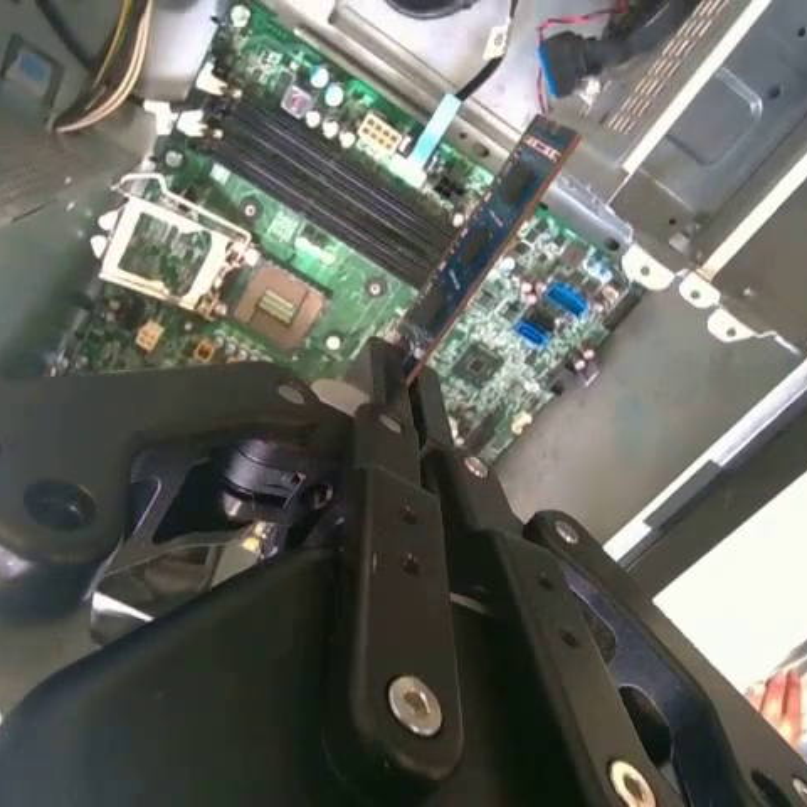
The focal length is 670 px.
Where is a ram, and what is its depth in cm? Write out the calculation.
Position in the image: (490, 236)
Edges: (409, 355), (559, 125)
Size in pixels = √((559 - 409)² + (355 - 125)²) = 275 px
True size ≈ 5.8 cm
Depth = focal length · true size / size in pixels = 670 · 5.8 / 275 = 14.1 cm
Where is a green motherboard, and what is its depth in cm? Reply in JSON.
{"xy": [258, 236], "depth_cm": 34.3}
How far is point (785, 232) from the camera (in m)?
0.278
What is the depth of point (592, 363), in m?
0.359
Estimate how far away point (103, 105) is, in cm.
30.9
